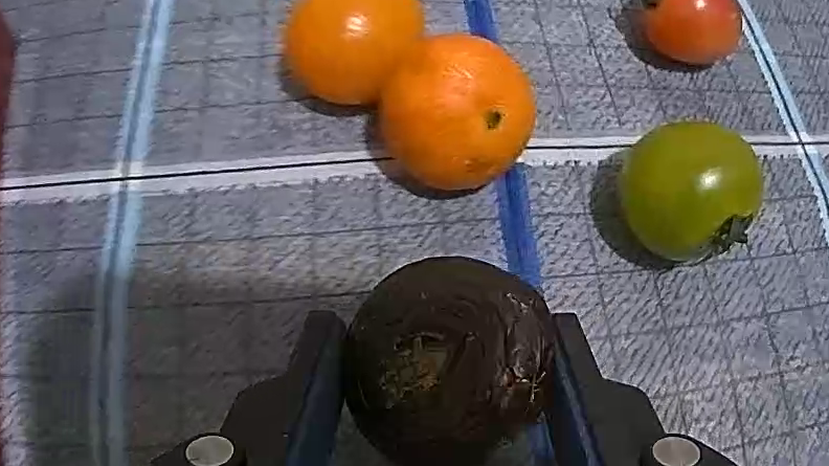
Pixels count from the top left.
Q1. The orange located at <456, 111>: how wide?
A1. 1.4 inches

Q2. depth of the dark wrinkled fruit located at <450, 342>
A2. 4.0 inches

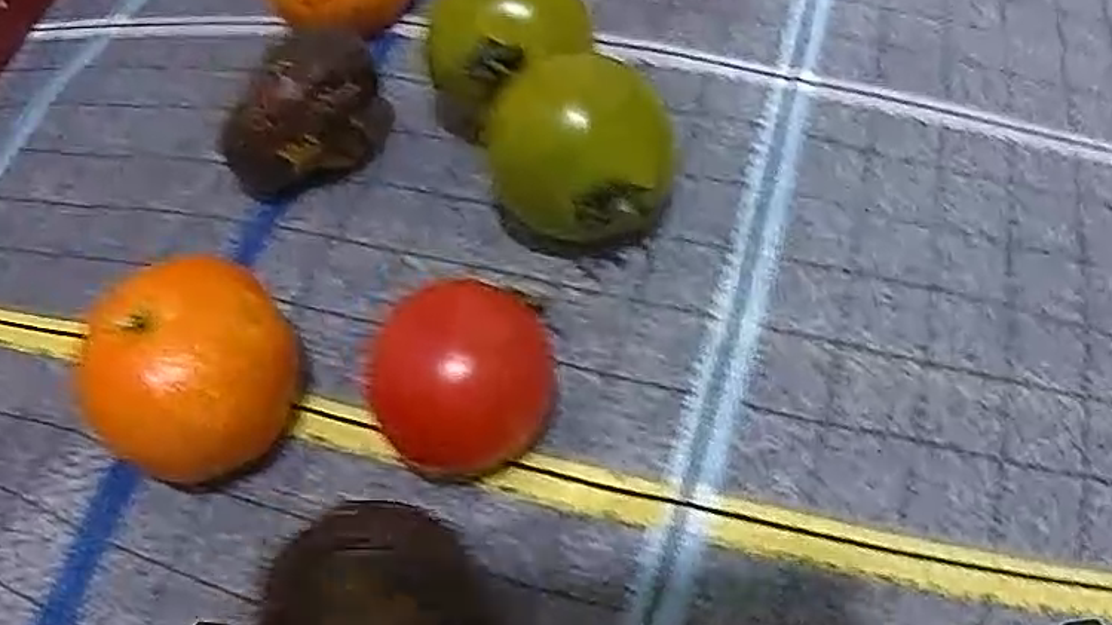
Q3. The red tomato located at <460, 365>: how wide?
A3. 1.2 inches

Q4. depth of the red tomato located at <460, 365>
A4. 5.4 inches

